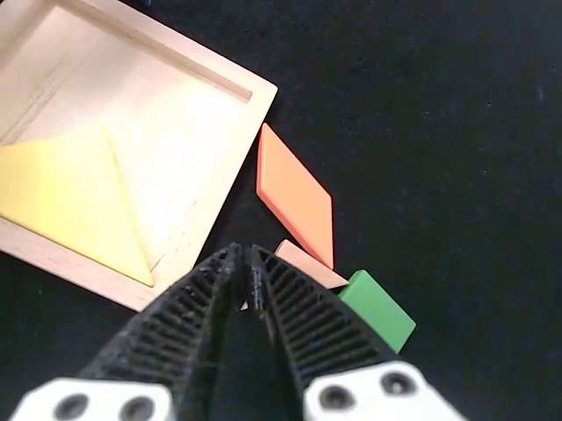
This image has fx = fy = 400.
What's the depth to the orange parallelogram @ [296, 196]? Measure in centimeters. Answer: 18.5 cm
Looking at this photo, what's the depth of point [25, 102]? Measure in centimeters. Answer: 16.7 cm
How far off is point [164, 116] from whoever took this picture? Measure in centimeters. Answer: 18.3 cm
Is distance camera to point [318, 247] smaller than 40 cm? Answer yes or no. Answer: Yes
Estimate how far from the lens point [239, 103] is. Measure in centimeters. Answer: 19.6 cm
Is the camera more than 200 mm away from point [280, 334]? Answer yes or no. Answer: No
